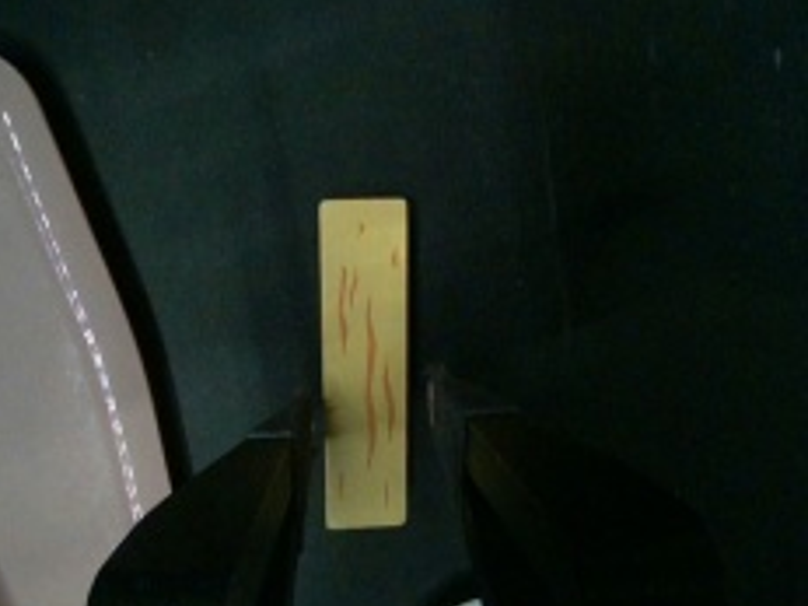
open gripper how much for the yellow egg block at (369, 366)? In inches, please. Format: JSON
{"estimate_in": 1.0}
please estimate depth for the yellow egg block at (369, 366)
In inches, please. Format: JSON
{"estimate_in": 6.7}
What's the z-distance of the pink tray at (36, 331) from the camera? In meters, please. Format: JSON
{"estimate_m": 0.173}
